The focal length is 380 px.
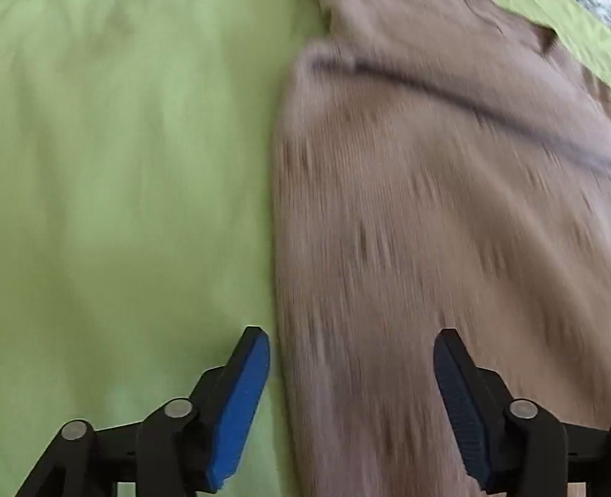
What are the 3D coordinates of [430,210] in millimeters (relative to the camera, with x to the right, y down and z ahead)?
(61, -18, 177)

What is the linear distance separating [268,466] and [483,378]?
85 millimetres

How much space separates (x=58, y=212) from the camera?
14.8 centimetres

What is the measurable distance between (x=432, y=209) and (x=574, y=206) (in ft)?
0.437

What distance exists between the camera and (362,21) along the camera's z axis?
9.36 inches

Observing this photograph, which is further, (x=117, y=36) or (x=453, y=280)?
(x=117, y=36)

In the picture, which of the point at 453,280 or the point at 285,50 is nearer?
the point at 453,280

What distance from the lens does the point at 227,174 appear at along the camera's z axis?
179mm

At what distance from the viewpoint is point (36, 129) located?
16.2cm

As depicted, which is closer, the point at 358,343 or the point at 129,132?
the point at 358,343

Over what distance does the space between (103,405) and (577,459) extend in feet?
0.495

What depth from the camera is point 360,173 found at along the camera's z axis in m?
0.179

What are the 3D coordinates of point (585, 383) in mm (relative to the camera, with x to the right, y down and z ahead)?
(140, 71, 144)

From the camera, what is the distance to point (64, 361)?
0.123m

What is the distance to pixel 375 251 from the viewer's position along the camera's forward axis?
164 mm

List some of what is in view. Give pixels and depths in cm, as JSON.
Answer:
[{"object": "beige knit sweater", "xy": [480, 207], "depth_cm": 18.5}, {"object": "green sheet", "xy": [84, 194], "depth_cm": 15.5}]

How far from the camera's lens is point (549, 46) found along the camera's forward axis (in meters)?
0.363

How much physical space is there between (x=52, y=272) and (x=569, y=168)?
0.339 m
